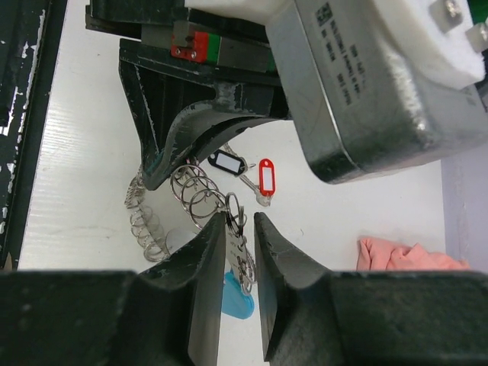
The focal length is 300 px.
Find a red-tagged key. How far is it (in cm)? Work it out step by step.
Pixel: (267, 168)
Edge pixels: (267, 158), (267, 195)
Size in pixels = 195 - 158 = 37 px
Actual size: about 4.7 cm
Distance from the camera = focal length * actual size / size in pixels = 300 * 4.7 / 37 = 38.1 cm
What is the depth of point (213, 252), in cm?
9.5
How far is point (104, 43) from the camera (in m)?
0.295
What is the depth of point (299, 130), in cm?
6.1
